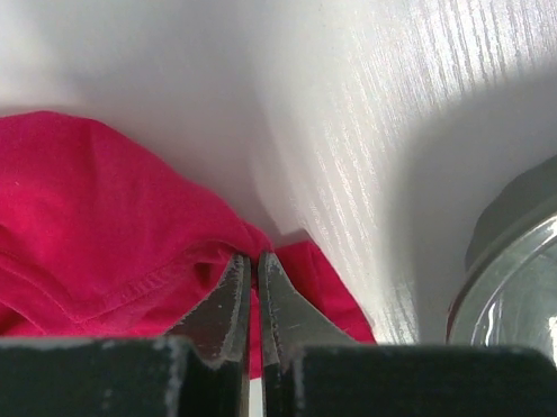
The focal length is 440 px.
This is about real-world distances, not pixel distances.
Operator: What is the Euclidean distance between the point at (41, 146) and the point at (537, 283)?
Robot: Around 219 millimeters
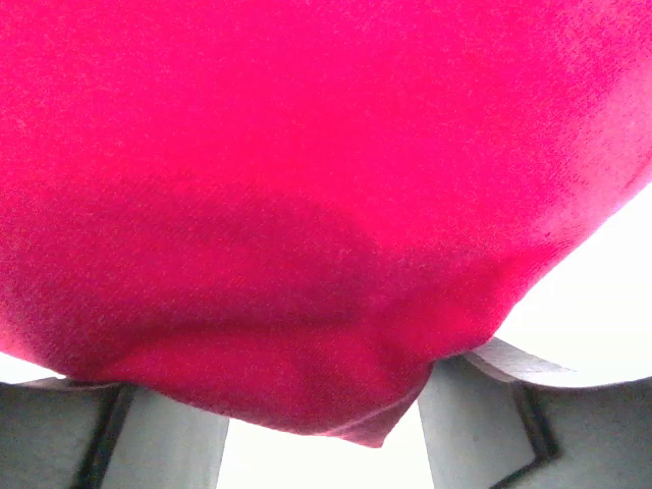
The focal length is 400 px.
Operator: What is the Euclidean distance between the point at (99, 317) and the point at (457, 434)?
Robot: Around 81 millimeters
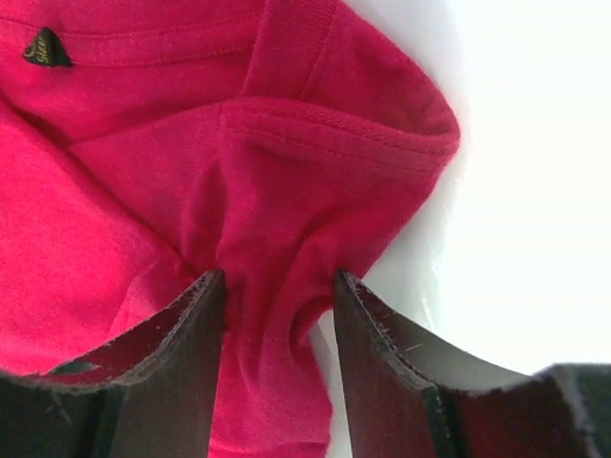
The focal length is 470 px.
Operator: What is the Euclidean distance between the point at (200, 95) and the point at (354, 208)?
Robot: Around 61 millimeters
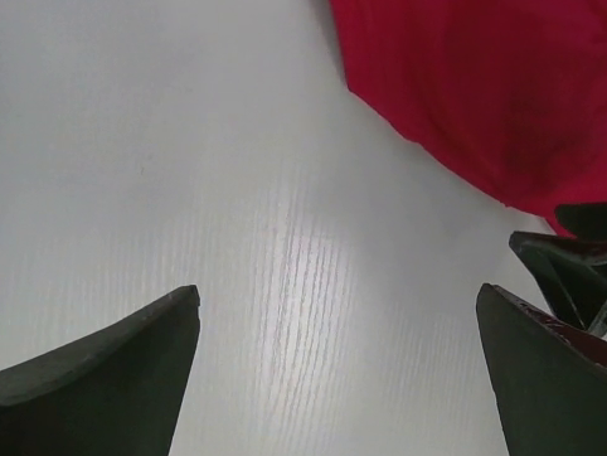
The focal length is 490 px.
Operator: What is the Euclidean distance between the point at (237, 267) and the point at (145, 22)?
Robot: Around 129 millimeters
